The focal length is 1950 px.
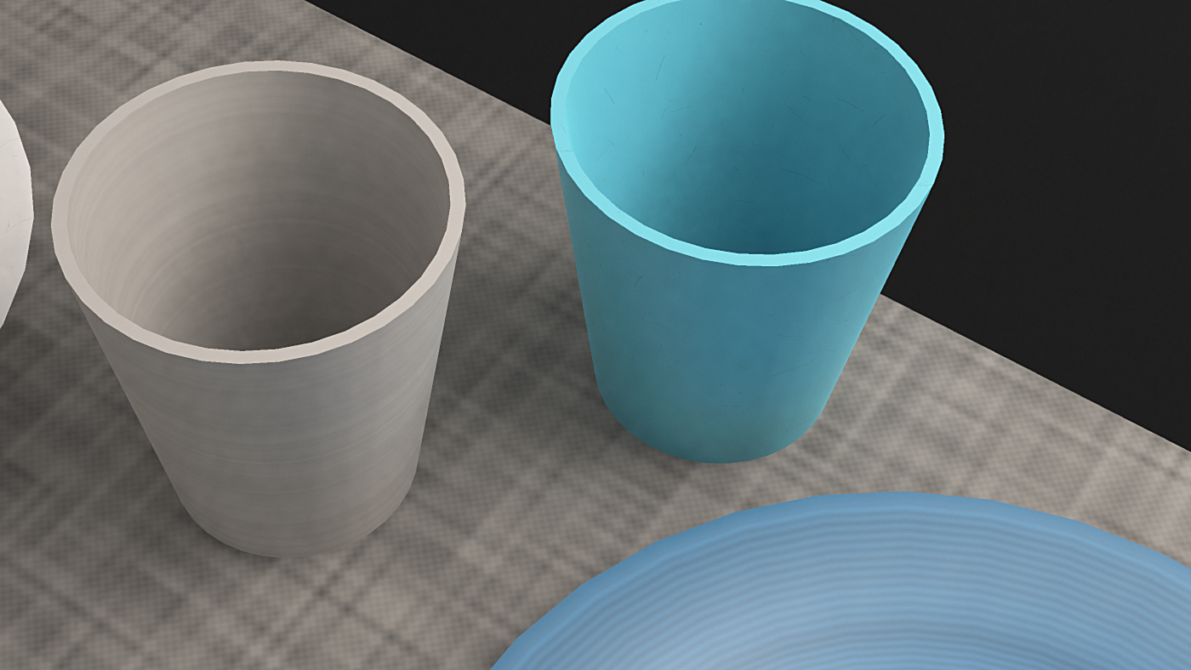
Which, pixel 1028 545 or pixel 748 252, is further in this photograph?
pixel 748 252

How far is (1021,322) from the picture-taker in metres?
0.999

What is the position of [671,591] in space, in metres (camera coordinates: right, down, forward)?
(0.016, 0.054, 0.413)

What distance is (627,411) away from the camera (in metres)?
0.450

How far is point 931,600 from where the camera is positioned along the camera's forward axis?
41.8 centimetres

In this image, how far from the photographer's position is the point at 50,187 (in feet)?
1.638

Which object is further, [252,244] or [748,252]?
[748,252]

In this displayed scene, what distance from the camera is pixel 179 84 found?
403mm

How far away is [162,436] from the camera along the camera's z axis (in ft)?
1.307

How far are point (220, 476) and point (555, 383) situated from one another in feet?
0.312

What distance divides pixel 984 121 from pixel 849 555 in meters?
0.539

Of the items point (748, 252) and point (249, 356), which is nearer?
point (249, 356)

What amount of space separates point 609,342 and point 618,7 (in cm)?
61.3

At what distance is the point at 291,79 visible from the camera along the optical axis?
408 mm

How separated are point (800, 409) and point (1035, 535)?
0.059 m

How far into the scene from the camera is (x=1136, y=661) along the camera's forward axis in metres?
0.411

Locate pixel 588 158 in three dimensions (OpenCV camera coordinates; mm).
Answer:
(-2, -39, 431)
